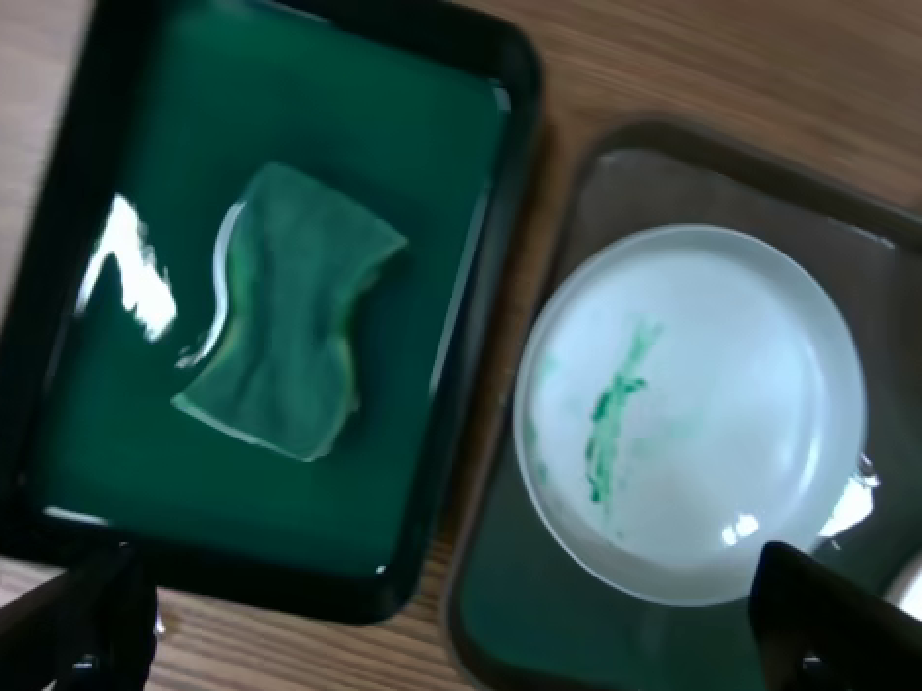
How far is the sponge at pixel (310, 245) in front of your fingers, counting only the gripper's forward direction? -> Estimated 19.3cm.
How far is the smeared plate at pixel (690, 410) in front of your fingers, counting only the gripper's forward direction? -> Estimated 21.2cm.
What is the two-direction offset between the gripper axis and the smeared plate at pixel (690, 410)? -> Shift 12.3cm to the right and 9.9cm down.
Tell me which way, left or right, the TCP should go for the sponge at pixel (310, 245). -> My answer: left.
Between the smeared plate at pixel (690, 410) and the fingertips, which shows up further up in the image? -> The smeared plate at pixel (690, 410) is further up in the image.
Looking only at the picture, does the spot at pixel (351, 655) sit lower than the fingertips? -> Yes.
